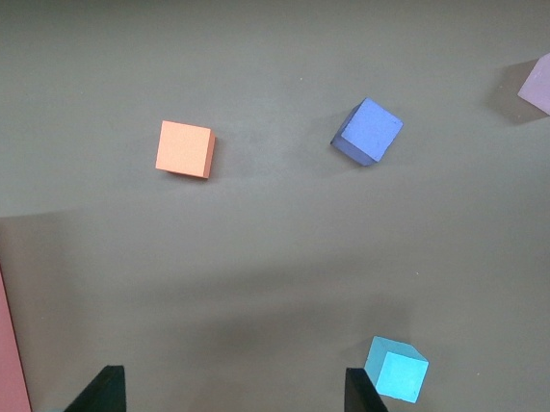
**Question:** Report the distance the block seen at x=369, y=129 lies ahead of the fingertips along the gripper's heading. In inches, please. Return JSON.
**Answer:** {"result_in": 12.3}

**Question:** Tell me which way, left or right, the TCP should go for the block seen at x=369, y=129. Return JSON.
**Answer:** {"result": "right"}

